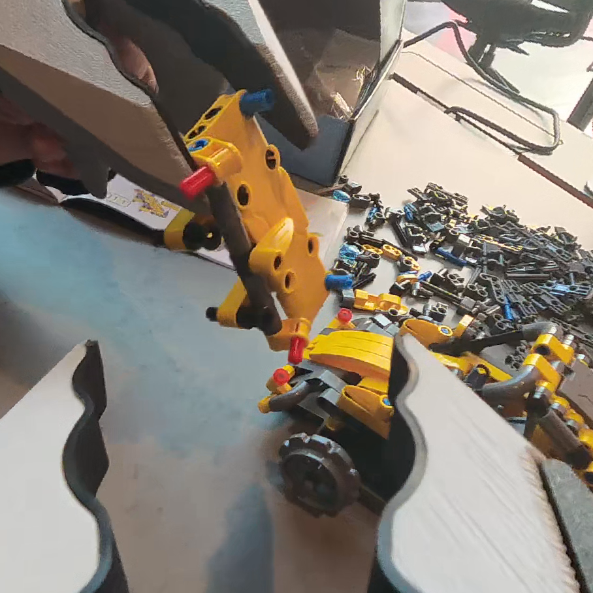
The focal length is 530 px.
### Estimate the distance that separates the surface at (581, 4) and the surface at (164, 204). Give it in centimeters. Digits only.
201.4

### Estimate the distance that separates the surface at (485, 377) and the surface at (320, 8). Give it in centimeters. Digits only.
38.0

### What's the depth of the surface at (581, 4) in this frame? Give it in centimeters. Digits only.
194.3

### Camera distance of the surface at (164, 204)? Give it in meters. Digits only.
0.378

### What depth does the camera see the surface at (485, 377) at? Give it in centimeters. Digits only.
23.7

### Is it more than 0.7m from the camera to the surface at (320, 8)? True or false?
False.

